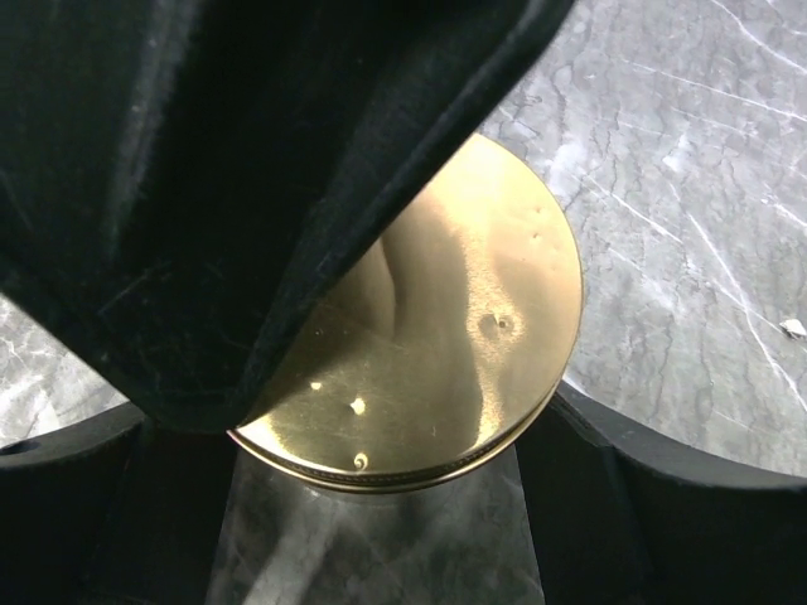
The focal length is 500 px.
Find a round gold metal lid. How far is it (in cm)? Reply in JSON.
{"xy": [435, 352], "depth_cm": 8.8}
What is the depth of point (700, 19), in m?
0.25
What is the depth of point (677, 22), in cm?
25.2
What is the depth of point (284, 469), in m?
0.08
